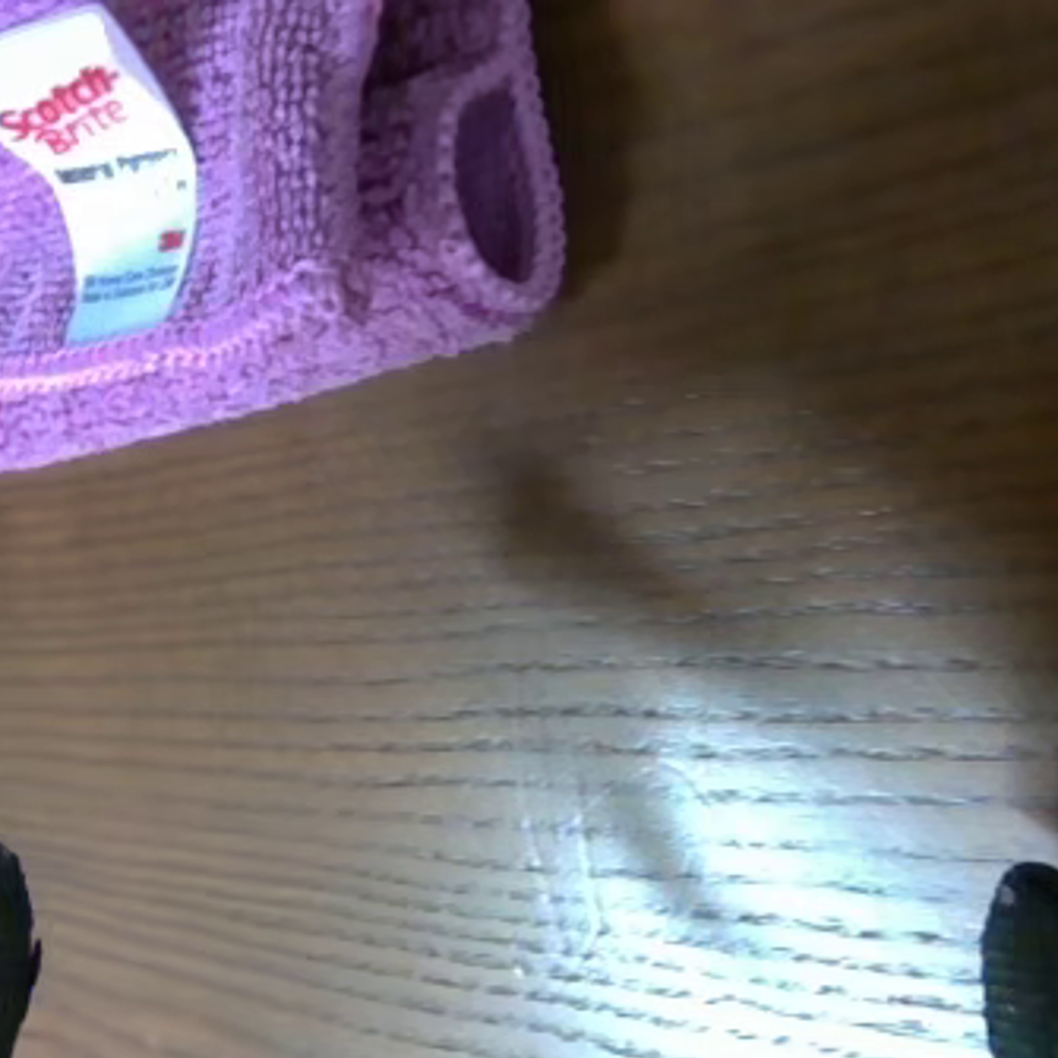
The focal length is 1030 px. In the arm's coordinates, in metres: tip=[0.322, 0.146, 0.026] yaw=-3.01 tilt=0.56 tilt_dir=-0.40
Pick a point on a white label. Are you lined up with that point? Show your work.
White label: pixel (55, 90)
Where the gripper would land: (647, 801)
Offset right in the picture ≈ -0.059 m
Offset up in the picture ≈ 0.083 m
Picture right, in the arm's axes = (cos(yaw), sin(yaw)) = (cos(-3.01), sin(-3.01)) = (-0.991, -0.131)
Picture up, in the arm's axes = (-sin(yaw), cos(yaw)) = (0.131, -0.991)
Move = offset right · picture right + offset up · picture up = -0.059 · (-0.991, -0.131) + 0.083 · (0.131, -0.991) = (0.069, -0.075) m
New position = tip + move = (0.322, 0.146) + (0.069, -0.075) = (0.391, 0.071) m
Distance to move = √(0.069² + (-0.075)²) = 0.102 m
Lined up (within 0.02 m)? 0.102 ≥ 0.02, so no
